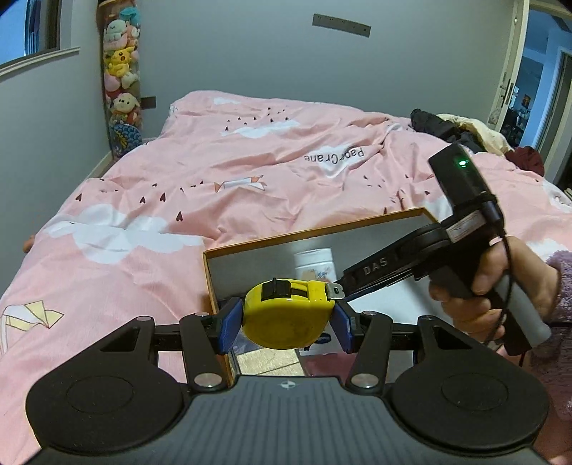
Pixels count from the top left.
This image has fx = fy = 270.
Quick one: the point at (459, 258) nearer the lens than the point at (226, 328)? Answer yes or no.

No.

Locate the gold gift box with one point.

I can't find the gold gift box in this picture.

Tell me how far into the scene the yellow tape measure sits, measured from the camera. Answer in m.

I'd say 0.122 meters.

Point to a pink duvet.

(215, 160)

What's the length of the vector from the open box at (322, 232) to the point at (210, 307) in m?

Somewhere around 0.152 meters.

